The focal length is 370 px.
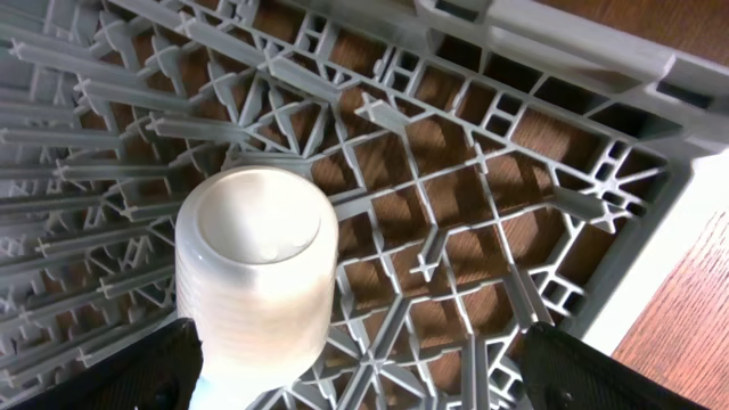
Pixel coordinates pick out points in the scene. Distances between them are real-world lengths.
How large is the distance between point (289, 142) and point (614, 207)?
20.4cm

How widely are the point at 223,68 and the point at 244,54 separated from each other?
0.183 ft

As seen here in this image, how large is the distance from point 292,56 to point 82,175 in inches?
6.05

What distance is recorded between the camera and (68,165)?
0.217m

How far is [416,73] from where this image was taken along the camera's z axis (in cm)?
22.7

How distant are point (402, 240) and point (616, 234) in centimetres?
13.1

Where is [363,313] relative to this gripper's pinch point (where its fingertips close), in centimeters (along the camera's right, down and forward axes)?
(0.2, 4.2, 16.4)

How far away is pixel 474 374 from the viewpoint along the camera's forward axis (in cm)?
22.2

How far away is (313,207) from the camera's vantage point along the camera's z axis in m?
0.138

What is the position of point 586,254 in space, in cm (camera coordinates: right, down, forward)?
(13.9, 3.1, 22.7)

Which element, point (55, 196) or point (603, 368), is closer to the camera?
point (603, 368)

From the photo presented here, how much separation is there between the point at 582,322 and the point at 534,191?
0.268 feet

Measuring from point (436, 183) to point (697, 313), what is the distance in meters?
0.171

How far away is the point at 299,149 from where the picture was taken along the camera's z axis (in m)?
0.264

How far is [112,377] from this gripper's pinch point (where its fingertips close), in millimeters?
54

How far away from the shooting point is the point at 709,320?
0.216 metres

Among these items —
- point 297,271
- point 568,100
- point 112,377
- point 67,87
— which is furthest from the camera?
point 67,87

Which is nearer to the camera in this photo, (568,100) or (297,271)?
(297,271)

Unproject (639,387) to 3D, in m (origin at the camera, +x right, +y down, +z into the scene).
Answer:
(0.046, 0.031, 0.061)

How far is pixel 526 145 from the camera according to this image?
0.757 feet

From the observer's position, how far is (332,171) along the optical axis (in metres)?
0.269

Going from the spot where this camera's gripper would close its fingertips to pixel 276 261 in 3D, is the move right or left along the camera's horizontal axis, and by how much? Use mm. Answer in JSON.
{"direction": "left", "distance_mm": 30}

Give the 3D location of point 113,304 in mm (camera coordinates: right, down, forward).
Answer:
(-222, 90, 327)

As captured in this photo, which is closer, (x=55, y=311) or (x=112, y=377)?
(x=112, y=377)

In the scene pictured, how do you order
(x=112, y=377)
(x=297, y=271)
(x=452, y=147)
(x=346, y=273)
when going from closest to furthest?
(x=112, y=377)
(x=297, y=271)
(x=452, y=147)
(x=346, y=273)

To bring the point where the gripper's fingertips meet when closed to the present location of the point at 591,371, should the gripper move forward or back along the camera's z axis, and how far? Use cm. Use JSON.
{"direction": "back", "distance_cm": 2.7}

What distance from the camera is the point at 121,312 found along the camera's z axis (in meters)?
0.328
